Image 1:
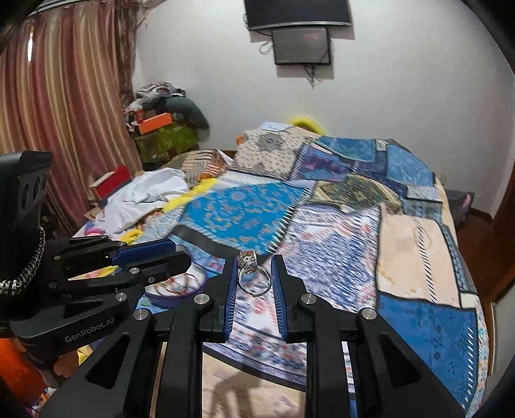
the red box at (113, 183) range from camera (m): 1.0
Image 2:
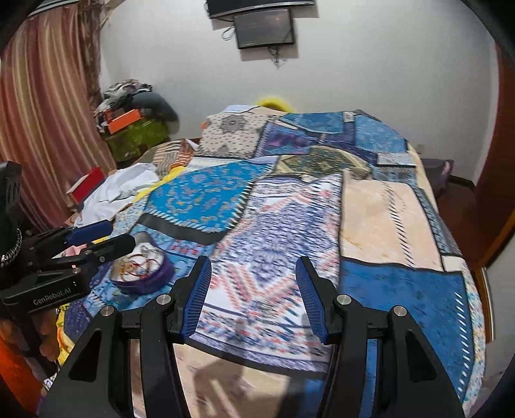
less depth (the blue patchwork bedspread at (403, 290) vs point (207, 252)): blue patchwork bedspread at (403, 290)
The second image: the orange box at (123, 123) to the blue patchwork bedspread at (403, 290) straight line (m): 1.8
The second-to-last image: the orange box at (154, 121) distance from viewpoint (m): 1.3
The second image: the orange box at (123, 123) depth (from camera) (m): 1.2
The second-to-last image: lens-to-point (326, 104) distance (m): 1.2
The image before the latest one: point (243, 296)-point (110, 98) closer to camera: point (243, 296)
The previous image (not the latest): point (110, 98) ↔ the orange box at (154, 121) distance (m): 0.6
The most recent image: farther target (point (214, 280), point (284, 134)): point (284, 134)
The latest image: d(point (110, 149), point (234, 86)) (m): 1.3
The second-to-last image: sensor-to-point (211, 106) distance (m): 1.6
